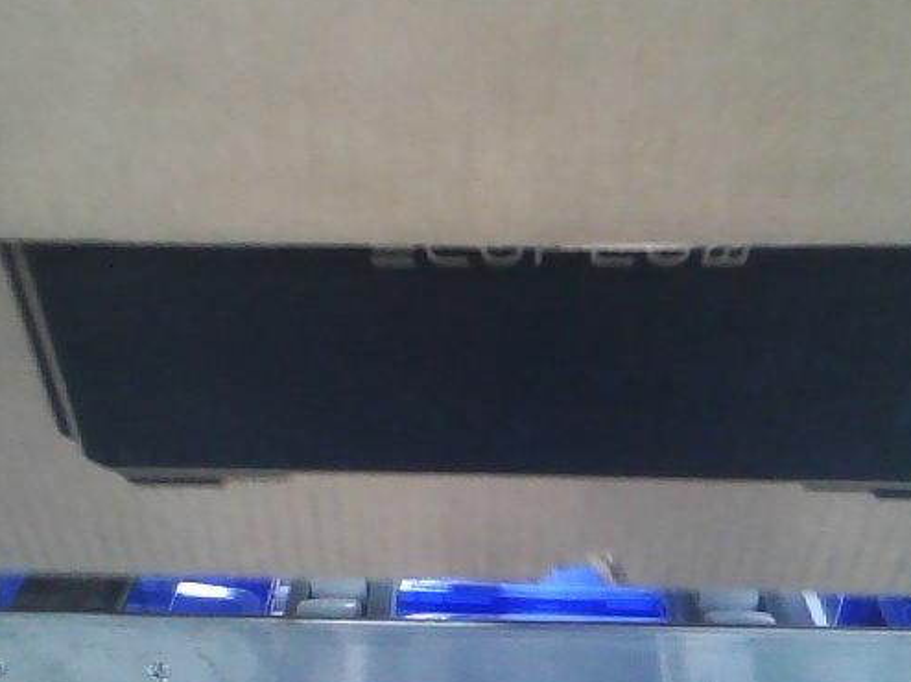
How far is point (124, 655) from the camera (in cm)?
31.1
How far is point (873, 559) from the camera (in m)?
0.250
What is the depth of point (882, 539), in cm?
24.6
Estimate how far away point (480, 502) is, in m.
0.246
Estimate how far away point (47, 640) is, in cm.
30.7
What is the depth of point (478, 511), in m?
0.248
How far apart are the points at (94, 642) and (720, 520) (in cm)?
20.8
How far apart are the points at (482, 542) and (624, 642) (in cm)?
7.6
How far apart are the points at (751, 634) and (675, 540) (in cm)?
6.7
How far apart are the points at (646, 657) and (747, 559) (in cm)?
6.4
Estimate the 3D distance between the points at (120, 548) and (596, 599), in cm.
62.1
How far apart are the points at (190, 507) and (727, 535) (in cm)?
14.8
